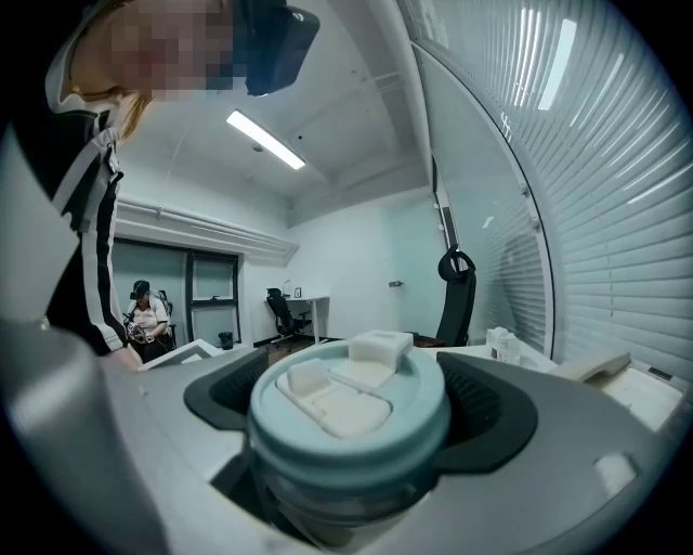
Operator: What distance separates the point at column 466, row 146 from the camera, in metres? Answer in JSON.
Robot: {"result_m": 0.58}
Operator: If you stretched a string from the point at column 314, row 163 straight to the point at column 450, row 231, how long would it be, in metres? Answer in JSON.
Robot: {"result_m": 2.60}
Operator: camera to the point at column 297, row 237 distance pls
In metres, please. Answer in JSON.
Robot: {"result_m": 3.38}
